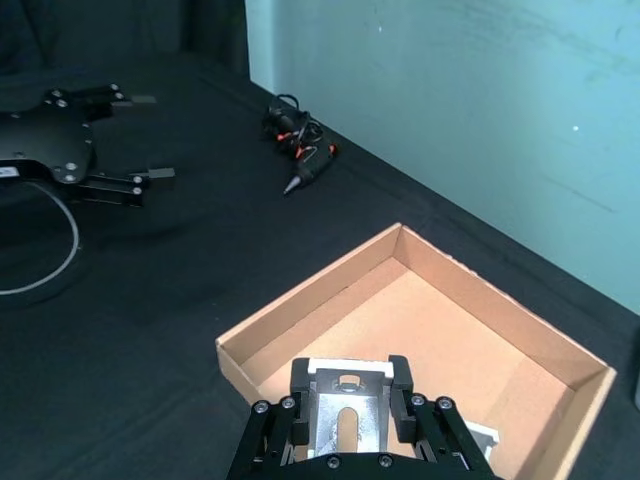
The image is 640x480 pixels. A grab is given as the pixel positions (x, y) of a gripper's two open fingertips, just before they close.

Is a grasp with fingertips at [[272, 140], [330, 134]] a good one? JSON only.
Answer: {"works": true}

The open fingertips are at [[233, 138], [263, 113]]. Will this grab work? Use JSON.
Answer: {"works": false, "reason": "slips"}

